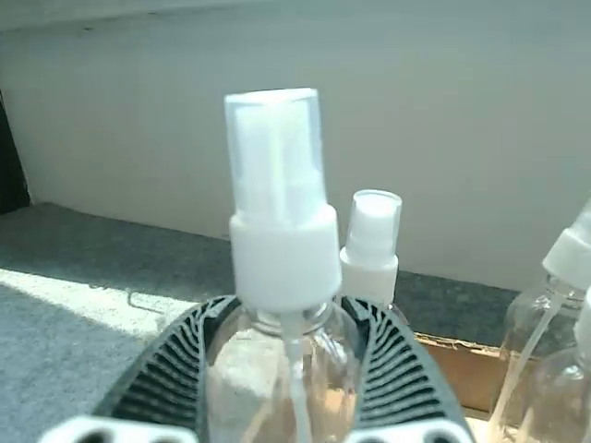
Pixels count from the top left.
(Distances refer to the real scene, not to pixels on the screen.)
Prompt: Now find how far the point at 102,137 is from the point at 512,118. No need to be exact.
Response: 45cm

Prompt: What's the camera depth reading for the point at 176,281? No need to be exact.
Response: 38cm

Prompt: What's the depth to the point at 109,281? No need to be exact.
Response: 39cm

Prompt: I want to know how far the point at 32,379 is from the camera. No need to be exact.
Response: 27cm

